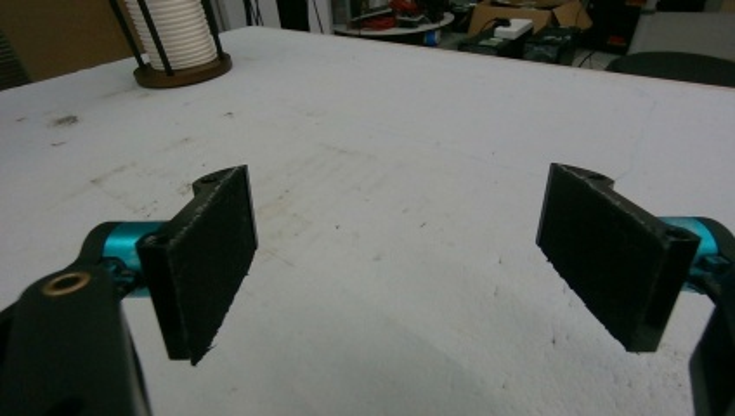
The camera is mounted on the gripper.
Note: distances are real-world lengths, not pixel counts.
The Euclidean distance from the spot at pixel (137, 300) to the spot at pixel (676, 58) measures 50 inches.
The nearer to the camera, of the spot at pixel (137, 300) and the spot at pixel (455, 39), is the spot at pixel (137, 300).
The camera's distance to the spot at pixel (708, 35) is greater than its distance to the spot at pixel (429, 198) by 44 inches.
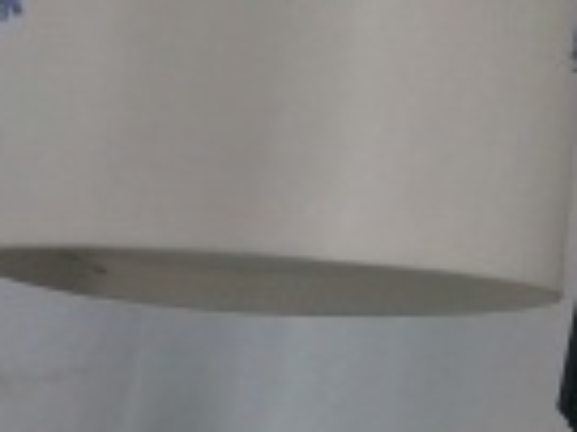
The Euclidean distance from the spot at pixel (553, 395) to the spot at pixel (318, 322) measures 2 inches.
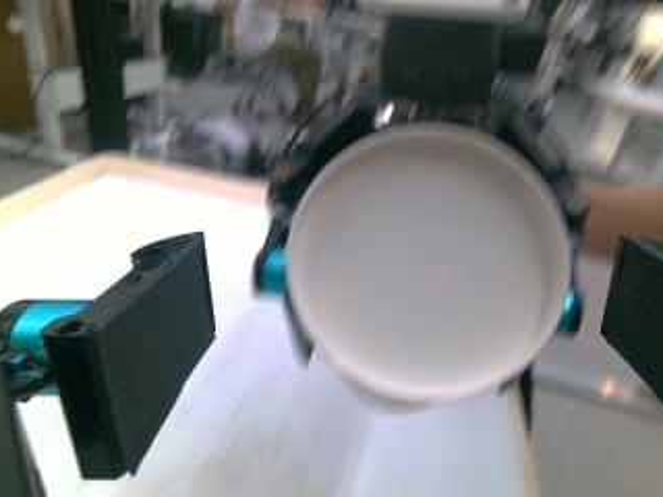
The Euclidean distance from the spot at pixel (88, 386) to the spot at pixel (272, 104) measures 137 inches.
